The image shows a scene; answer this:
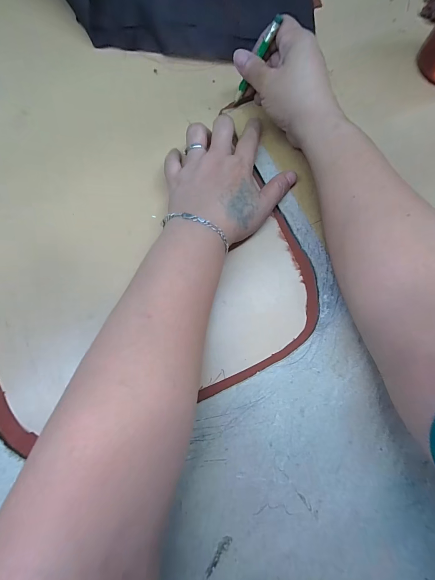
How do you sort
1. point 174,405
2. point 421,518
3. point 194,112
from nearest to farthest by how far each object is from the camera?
point 174,405 → point 421,518 → point 194,112

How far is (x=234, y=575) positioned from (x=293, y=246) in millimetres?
249

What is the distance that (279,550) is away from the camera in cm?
19.5

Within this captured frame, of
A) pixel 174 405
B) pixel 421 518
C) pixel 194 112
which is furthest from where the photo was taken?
pixel 194 112

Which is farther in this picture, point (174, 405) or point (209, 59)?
point (209, 59)

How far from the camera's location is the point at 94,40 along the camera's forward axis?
309 mm

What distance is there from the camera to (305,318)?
0.241m

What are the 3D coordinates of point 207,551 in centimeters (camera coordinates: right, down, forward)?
(-0.7, 17.9, 19.3)

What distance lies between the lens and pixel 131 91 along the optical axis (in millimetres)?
305

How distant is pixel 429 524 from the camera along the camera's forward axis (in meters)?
0.201

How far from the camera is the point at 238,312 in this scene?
23.9 centimetres

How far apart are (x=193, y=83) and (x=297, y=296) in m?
0.256

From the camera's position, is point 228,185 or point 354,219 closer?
point 354,219

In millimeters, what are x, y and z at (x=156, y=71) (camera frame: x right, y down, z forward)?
(-66, -238, 307)

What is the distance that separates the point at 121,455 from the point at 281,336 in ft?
0.490

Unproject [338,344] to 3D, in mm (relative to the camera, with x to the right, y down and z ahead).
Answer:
(100, 45, 233)

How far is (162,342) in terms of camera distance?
16.0cm

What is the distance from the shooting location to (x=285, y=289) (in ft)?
0.812

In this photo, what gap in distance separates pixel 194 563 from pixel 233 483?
54 mm

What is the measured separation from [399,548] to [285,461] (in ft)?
0.310

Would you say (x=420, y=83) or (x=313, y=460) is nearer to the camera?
(x=313, y=460)

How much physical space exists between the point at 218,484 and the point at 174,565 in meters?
0.056

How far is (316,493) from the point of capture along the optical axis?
204mm
